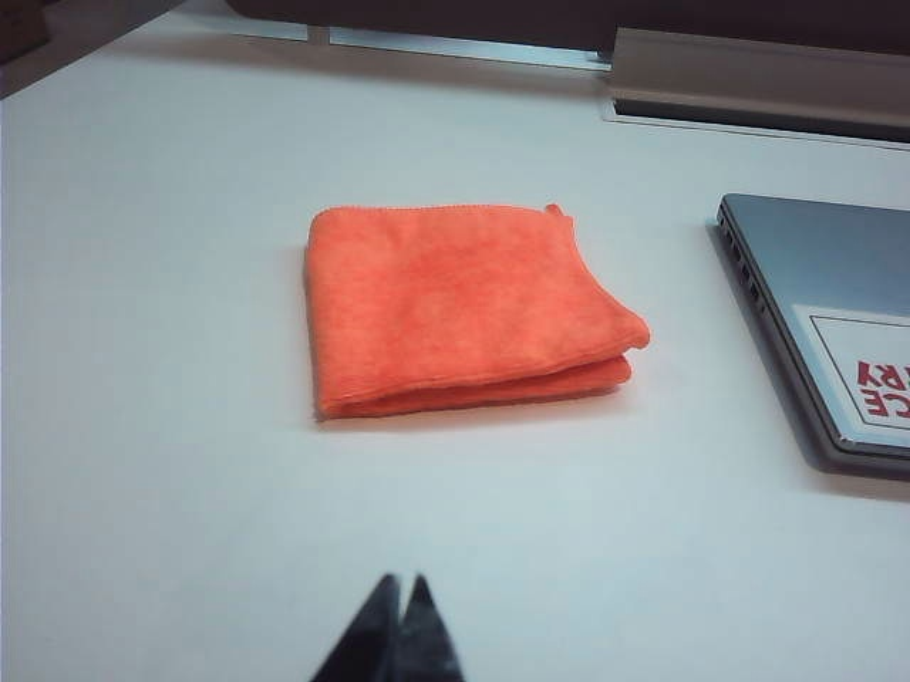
Q: If a robot that mixes up left and right were told to grab the one on the left in this view, which of the laptop or the orange rag would it grab?
A: the laptop
Q: If this photo were mirrored top-to-bottom, would the orange rag appear on the left or right of the laptop?
A: left
